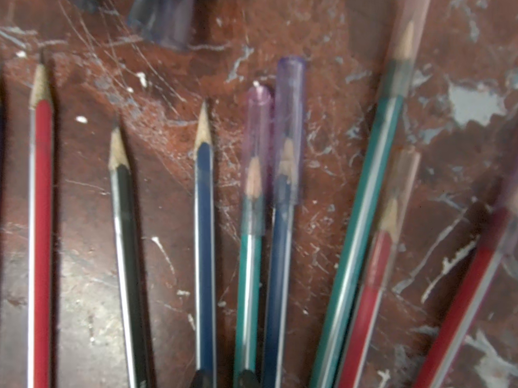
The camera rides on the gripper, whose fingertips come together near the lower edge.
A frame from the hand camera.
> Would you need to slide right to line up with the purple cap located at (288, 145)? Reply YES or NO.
YES
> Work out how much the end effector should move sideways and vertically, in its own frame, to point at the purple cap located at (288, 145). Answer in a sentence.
It's 0.8 inches to the right and 2.5 inches up.
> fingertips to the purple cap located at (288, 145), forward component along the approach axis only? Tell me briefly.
Close to 1.4 inches.
